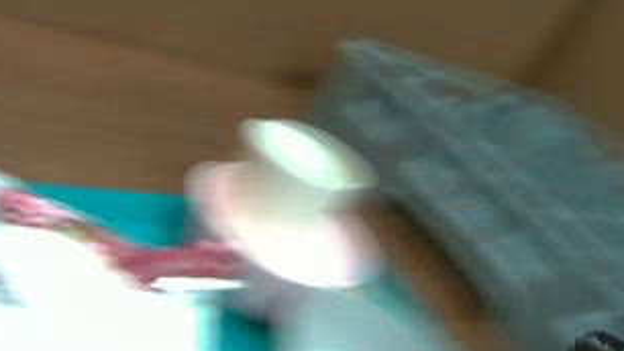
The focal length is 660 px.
**Question:** Depth order question: does the point at (x=129, y=245) come after the point at (x=176, y=221) going away from the camera? Yes or no?
**Answer:** No.

**Question:** From the camera, how far is the point at (x=29, y=176), in cm? Tell me briefly.
**Answer:** I'd say 40.7 centimetres.

**Question:** What depth would a depth sensor at the camera report for the point at (x=172, y=327), in cm? Tell me briefly.
**Answer:** Roughly 33.4 centimetres.

**Question:** How far back from the lens is the point at (x=541, y=239), in cm? Tell me briefly.
**Answer:** Roughly 56.1 centimetres.

**Question:** Tell me how far it is between the point at (x=172, y=327) and the point at (x=29, y=176). Report lengths in cm. Tell me briefly.
**Answer:** It comes to 15.1 centimetres.

**Question:** The point at (x=512, y=15) is how far from the camera, in cm? Tell me briefly.
**Answer:** Maybe 96.6 centimetres.

